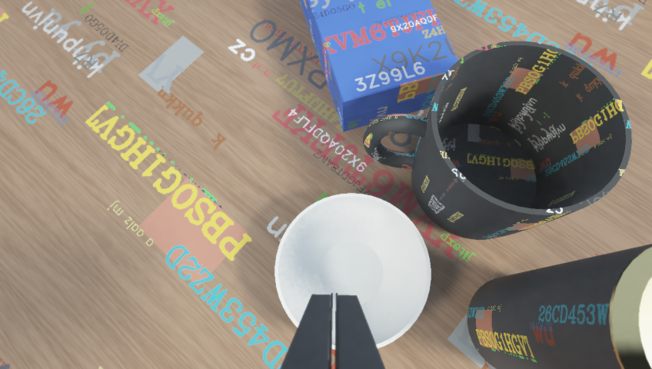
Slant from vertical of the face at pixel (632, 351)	45 deg
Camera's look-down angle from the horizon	72 deg
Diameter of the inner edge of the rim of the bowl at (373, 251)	8.0cm
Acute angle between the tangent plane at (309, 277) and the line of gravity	50 deg
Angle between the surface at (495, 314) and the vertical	0 deg
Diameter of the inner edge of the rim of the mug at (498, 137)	8.2cm
